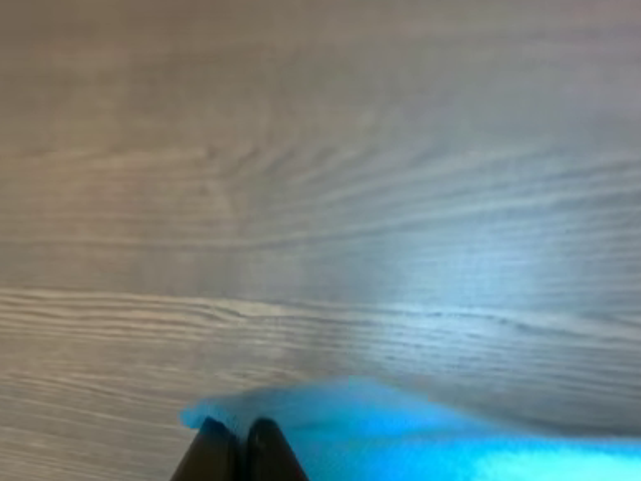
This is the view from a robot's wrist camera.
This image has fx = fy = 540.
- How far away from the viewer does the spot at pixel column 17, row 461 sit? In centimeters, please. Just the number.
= 38.9
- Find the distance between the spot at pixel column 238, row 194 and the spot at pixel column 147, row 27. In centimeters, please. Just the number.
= 17.6
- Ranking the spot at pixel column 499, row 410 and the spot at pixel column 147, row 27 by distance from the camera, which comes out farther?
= spot at pixel column 147, row 27
